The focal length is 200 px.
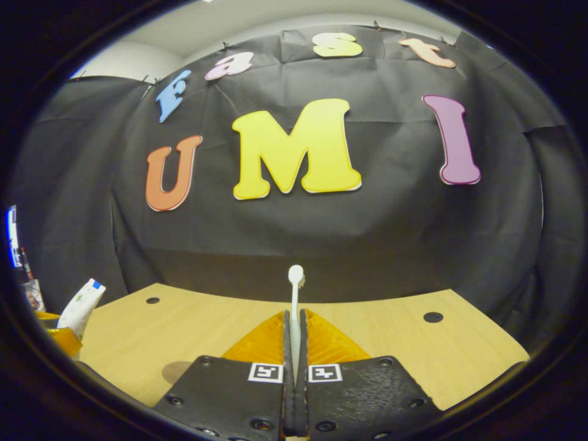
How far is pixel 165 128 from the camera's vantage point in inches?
24.13

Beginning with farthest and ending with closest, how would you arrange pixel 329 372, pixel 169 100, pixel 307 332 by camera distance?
pixel 169 100 → pixel 307 332 → pixel 329 372

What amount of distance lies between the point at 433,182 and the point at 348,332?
468 mm

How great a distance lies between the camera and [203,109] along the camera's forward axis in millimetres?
574

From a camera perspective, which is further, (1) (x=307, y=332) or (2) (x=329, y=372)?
(1) (x=307, y=332)

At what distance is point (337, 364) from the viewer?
6.5cm

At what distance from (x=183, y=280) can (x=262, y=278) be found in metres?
0.328

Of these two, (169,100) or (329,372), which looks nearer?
(329,372)

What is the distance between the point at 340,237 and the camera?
48.0cm

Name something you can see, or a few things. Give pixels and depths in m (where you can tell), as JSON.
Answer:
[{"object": "black cloth wall", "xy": [395, 244], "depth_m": 0.452}, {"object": "tube", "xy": [80, 307]}, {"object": "toothbrush", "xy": [295, 301]}]

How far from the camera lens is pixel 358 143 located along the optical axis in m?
0.454

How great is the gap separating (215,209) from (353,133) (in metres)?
0.460

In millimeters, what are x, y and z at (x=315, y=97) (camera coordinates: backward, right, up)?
(-478, 61, 422)

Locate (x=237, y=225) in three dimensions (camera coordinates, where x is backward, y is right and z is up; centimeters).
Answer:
(-54.3, -15.9, -1.4)

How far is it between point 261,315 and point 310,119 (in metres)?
0.632

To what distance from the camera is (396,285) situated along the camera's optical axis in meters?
0.478

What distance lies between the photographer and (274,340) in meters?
0.094

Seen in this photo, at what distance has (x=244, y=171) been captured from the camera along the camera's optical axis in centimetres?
53.9
